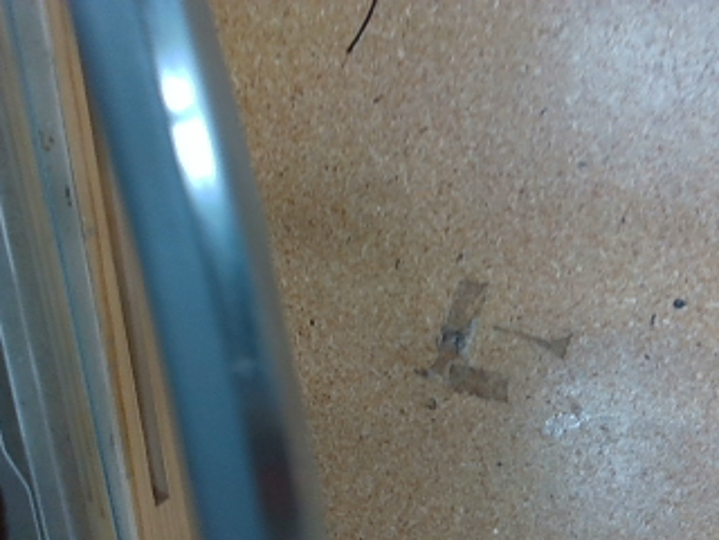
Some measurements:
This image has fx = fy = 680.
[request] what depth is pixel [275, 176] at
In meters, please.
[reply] Somewhere near 0.281 meters.
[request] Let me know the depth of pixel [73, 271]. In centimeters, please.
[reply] Pixel [73, 271] sits about 22.9 centimeters away.
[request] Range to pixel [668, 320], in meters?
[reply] Estimated at 0.248 meters.
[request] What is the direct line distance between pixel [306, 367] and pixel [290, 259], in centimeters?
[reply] Estimated: 4.5 centimeters.
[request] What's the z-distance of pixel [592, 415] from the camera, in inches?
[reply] Approximately 10.2 inches.
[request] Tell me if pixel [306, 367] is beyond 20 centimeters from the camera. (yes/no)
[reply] yes
